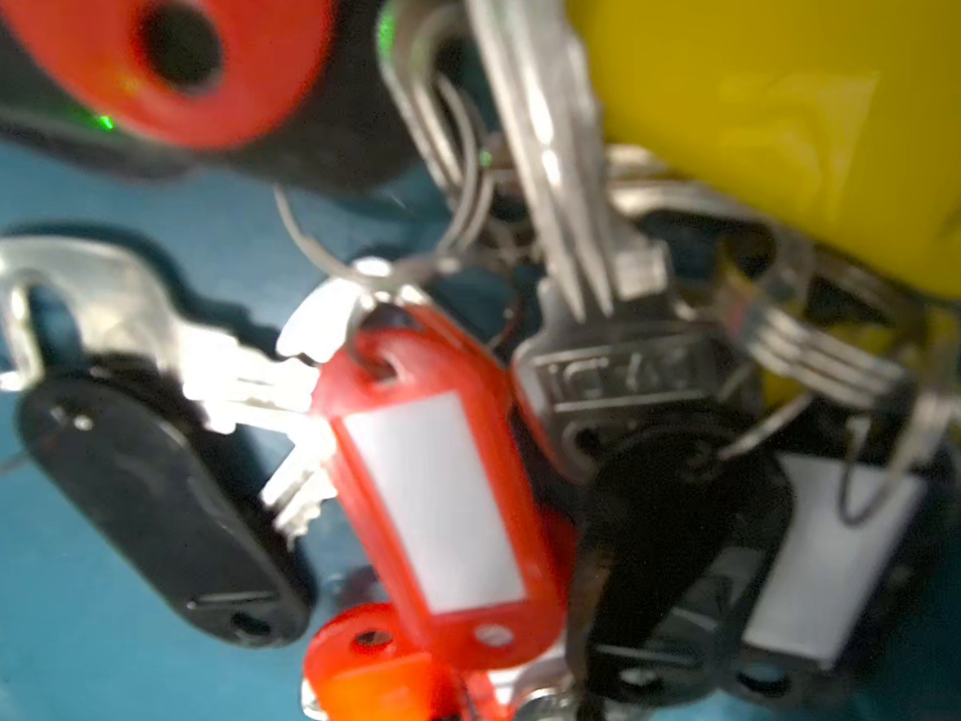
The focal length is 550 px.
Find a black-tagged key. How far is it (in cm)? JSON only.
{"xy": [123, 449], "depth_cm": 6.8}
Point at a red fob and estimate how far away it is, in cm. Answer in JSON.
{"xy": [428, 476], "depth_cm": 5.8}
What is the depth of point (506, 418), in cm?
5.8
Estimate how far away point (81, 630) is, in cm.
9.6
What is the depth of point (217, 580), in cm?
8.0
